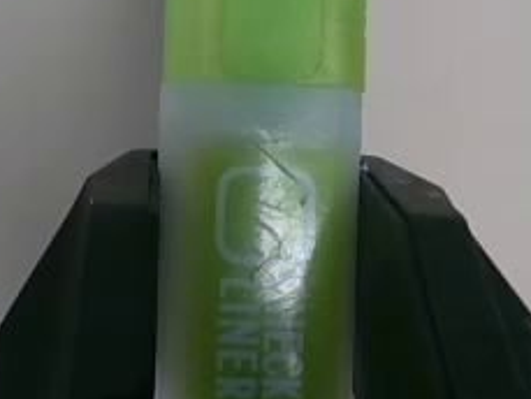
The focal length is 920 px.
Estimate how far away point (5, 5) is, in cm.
17.5
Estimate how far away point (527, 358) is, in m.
0.084
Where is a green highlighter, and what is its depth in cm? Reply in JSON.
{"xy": [263, 126], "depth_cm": 10.7}
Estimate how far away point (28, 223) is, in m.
0.170
